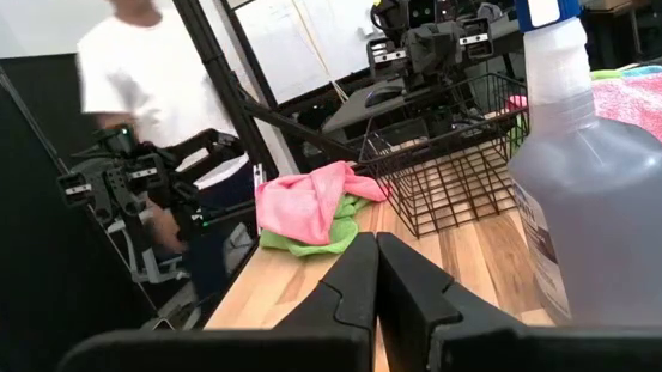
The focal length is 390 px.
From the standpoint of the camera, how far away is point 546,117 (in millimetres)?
257

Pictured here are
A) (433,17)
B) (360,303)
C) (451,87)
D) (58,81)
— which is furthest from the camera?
(58,81)

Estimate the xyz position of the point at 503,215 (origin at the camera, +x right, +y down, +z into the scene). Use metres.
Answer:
(0.207, 0.036, 0.464)

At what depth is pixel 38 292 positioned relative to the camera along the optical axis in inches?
60.52

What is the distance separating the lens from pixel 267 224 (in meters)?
0.604

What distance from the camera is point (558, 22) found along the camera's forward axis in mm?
223

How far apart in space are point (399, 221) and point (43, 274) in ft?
5.341

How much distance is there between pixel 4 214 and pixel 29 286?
0.288 metres

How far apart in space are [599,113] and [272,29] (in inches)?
126.36

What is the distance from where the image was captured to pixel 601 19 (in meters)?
2.394

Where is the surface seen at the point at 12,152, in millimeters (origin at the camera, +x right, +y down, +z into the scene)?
(-1260, -133, 1557)

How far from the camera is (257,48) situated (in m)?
3.419

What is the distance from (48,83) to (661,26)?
3.772 m

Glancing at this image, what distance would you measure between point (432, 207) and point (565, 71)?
32.9 centimetres

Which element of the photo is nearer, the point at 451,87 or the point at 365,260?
the point at 365,260

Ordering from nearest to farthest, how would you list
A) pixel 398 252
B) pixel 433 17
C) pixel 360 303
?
pixel 360 303 → pixel 398 252 → pixel 433 17

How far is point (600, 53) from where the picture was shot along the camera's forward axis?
2526mm

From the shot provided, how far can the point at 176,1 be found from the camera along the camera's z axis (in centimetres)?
68.9

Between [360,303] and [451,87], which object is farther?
[451,87]

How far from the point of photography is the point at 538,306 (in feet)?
1.049

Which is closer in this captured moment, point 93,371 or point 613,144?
point 93,371

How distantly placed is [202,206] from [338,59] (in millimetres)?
2694

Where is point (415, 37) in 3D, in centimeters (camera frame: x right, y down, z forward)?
(11.6, -20.2, 52.8)
